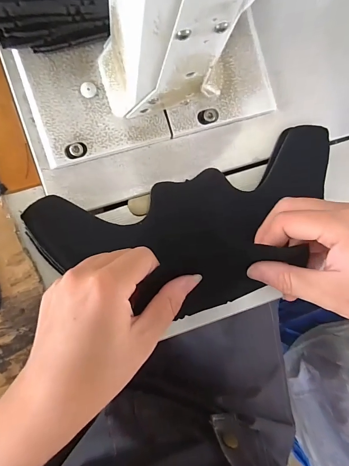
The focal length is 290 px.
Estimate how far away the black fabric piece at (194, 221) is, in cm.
23.3
